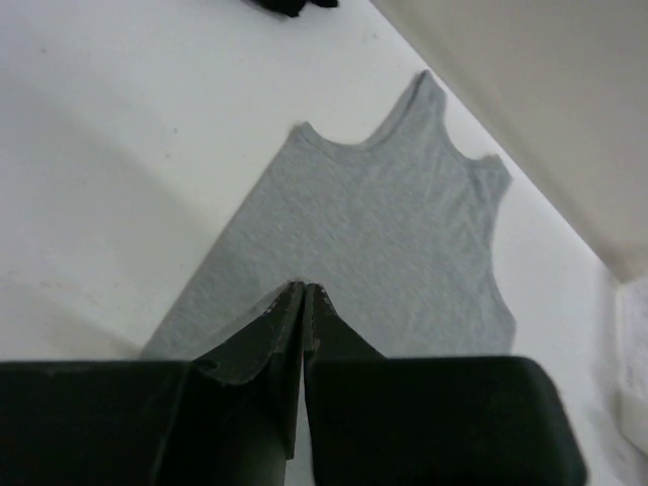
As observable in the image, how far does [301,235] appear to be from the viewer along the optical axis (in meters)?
0.35

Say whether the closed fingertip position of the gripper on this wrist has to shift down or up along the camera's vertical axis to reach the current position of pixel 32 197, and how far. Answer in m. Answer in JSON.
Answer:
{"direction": "up", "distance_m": 0.049}

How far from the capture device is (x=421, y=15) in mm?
528

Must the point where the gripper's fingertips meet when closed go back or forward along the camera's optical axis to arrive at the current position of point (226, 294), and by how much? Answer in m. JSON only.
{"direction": "forward", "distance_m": 0.152}

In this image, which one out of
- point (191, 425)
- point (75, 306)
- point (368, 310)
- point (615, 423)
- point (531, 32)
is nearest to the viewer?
point (191, 425)

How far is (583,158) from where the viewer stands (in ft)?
1.96

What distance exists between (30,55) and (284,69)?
209 mm

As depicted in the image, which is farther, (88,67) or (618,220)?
(618,220)

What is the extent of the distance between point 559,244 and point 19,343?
687 millimetres

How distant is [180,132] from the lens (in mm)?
313

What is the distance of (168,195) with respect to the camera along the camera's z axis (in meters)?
0.29

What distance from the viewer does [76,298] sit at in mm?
248

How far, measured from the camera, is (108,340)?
0.826 ft

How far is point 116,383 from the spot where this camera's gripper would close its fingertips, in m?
0.12

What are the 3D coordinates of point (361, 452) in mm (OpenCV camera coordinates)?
(3, 15, 29)

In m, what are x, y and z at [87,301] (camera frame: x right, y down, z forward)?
(-0.146, 0.034, 0.250)

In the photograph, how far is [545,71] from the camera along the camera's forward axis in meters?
0.52

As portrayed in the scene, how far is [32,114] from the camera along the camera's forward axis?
0.848 feet

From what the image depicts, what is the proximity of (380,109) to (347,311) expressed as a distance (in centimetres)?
24.2

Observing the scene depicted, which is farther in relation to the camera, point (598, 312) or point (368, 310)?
point (598, 312)

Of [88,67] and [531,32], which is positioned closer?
[88,67]

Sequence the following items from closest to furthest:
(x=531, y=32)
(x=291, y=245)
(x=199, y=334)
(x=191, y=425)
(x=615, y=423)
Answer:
1. (x=191, y=425)
2. (x=199, y=334)
3. (x=291, y=245)
4. (x=531, y=32)
5. (x=615, y=423)

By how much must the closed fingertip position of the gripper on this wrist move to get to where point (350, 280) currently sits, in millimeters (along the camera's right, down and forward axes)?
(37, 14, 222)

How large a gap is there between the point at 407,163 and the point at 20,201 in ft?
1.21

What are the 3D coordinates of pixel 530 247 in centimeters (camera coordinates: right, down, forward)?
(30.9, -0.2, 56.7)

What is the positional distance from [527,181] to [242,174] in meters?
0.48

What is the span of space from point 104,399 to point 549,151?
712 mm
